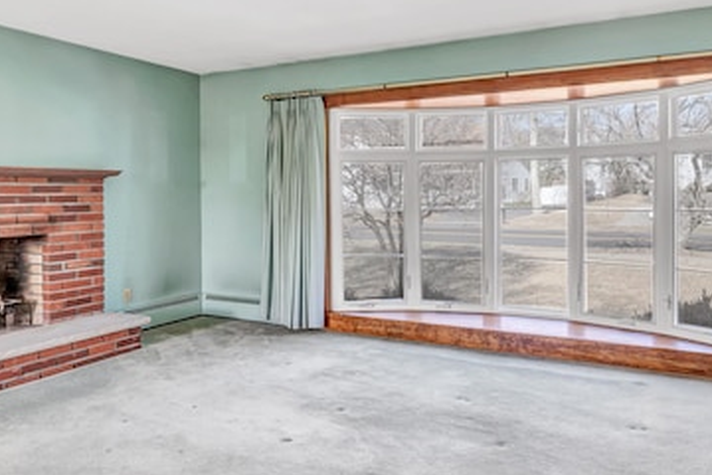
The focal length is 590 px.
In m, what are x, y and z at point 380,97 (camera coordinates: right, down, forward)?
(0.22, -1.23, 5.14)

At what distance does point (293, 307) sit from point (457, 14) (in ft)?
9.52

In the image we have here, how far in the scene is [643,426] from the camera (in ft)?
10.6

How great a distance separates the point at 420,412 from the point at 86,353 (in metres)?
2.56

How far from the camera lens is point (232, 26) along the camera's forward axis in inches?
169

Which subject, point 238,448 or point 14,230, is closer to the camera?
point 238,448

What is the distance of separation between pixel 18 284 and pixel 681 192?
521cm

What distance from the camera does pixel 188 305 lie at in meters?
6.03

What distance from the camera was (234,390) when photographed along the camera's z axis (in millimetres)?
3867

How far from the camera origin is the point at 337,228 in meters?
5.52

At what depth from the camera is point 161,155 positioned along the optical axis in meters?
5.67

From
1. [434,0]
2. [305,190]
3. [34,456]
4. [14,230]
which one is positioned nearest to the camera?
[34,456]

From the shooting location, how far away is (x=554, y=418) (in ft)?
11.1

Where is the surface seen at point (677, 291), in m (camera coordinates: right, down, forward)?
(2.43, 0.40, 4.44)

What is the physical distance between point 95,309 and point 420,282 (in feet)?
9.25

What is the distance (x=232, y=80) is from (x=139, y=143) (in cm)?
111

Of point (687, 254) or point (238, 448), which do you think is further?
point (687, 254)

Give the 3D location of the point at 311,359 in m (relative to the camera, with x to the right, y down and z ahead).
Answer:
(-0.33, 0.92, 4.58)

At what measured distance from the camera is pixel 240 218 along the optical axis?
19.4 feet

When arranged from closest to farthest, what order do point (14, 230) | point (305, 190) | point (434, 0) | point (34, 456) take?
point (34, 456) → point (434, 0) → point (14, 230) → point (305, 190)

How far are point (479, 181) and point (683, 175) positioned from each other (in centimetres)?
165

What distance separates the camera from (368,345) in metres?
5.00

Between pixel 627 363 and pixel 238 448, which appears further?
pixel 627 363
